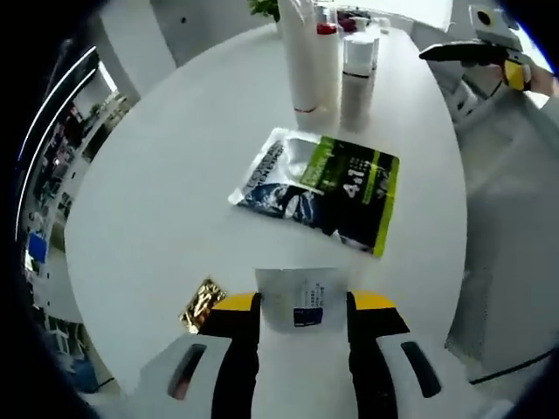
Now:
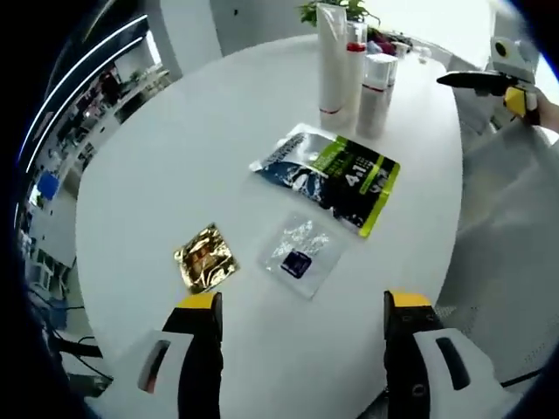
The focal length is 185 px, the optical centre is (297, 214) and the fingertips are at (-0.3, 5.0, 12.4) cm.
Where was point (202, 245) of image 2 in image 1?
[205, 304]
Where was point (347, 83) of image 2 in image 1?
[321, 73]
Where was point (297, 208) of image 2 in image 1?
[295, 238]
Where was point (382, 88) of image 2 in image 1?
[366, 74]
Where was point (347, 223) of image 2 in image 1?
[356, 245]
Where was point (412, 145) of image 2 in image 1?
[402, 129]
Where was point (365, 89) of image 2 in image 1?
[346, 77]
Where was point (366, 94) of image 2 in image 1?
[348, 83]
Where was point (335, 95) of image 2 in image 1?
[311, 89]
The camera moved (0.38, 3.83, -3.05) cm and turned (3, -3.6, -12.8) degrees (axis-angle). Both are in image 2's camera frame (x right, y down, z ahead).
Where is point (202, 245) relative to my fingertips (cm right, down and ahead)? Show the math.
Same point in image 1: (205, 304)
Lens distortion: too large to triangulate
Estimated depth ≈ 18.1 cm
Right of the camera ≈ -10.4 cm
Down from the camera ≈ 3.3 cm
Offset = (right, down, depth) − fingertips = (-10.4, 3.3, 18.1) − (-0.3, 5.0, 12.4) = (-10.1, -1.7, 5.7) cm
Is that point where the fingertips would close? no
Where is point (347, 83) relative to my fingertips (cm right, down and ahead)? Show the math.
Same point in image 1: (321, 73)
Lens distortion: significant, but it mostly cancels in the depth
With the camera's turn undone = (321, 73) rotated by (-3, 3.6, 12.8) degrees = (361, 95)
Shift in x = 361 − 347 = 14 px
Pixels from centre = 361 − 297 = 64 px
Depth = (focal length × move right − pixels from centre × move ahead) ÷ shift = (185 × 0.38 − 64 × (-3.05)) ÷ 14 = (70.3 − (-195.2)) ÷ 14 = 265.5 ÷ 14 = 19.0 cm
Right of the camera ≈ 6.5 cm
Down from the camera ≈ -17.2 cm
Offset = (right, down, depth) − fingertips = (6.5, -17.2, 19.0) − (-0.3, 5.0, 12.4) = (6.8, -22.2, 6.6) cm
Is that point where the fingertips would close? no
